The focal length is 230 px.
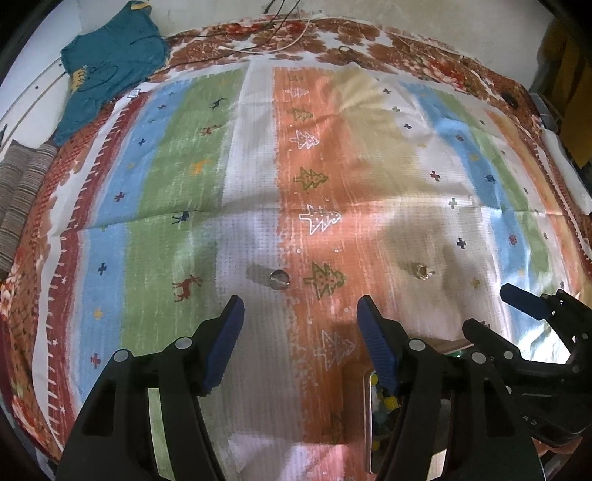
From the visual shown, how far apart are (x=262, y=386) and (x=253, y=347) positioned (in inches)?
1.44

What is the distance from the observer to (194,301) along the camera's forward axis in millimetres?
198

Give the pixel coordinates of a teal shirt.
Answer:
[107,63]

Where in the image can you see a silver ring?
[279,278]

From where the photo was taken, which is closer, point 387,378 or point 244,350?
point 387,378

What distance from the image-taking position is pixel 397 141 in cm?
30.8

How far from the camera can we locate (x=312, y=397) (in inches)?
6.62

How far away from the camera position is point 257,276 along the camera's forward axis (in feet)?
0.700

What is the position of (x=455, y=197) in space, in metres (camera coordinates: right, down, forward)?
(0.215, -0.065, 0.257)

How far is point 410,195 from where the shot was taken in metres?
0.249

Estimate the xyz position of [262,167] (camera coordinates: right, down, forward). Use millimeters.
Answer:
(-47, -96, 271)

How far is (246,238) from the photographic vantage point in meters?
0.224

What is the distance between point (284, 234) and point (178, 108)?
33.8cm

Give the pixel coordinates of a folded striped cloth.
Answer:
(18, 192)

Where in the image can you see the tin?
(368,414)

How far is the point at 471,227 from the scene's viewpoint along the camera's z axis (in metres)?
0.247

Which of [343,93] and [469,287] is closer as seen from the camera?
[469,287]

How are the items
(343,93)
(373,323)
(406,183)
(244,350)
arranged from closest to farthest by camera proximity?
(373,323)
(244,350)
(406,183)
(343,93)

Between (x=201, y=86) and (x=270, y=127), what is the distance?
9.16 inches

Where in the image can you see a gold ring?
(421, 271)

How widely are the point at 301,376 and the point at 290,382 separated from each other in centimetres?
1.1

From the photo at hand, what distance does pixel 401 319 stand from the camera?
0.686ft
